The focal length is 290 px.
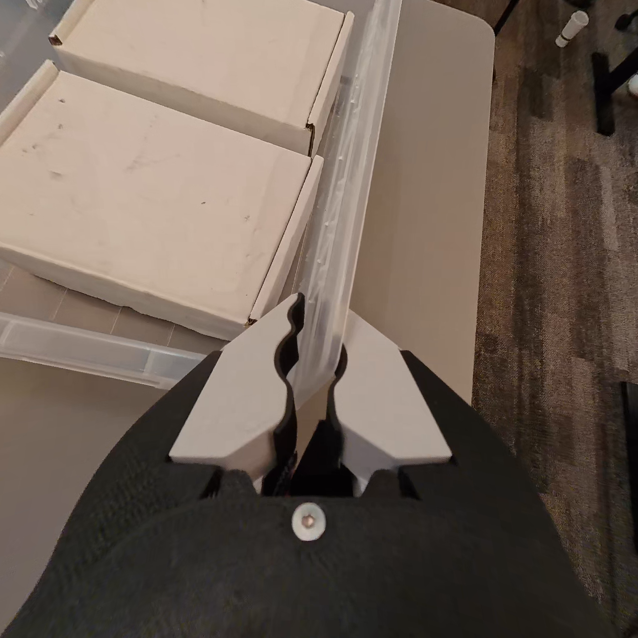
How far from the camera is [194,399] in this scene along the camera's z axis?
0.248 feet

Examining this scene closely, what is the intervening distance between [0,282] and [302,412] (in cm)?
20.3

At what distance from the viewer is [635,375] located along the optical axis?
1114 mm

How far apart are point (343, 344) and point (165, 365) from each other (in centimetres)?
9.4

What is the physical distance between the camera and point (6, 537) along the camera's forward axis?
14.0cm

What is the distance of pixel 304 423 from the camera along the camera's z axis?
0.587 ft

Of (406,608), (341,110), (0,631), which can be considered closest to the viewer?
(406,608)

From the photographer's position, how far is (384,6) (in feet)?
0.595

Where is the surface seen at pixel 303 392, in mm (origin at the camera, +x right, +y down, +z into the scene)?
(-7, 31, 117)

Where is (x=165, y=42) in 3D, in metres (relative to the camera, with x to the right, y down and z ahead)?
(-0.094, -0.167, 0.176)

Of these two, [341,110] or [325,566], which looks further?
[341,110]

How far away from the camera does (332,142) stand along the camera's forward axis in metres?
0.241

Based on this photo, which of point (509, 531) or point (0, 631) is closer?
point (509, 531)

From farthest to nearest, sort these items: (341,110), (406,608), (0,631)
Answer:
1. (341,110)
2. (0,631)
3. (406,608)

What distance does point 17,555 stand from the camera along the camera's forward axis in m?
0.139

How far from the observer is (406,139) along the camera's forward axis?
257 millimetres

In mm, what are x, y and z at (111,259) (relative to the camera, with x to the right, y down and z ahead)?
(-101, -28, 137)

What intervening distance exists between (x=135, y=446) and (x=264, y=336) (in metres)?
0.048

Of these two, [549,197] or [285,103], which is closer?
[285,103]

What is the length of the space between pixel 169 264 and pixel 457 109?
298 millimetres

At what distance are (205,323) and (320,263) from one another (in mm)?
70

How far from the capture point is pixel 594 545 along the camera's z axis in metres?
0.913

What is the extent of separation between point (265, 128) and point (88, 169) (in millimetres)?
100
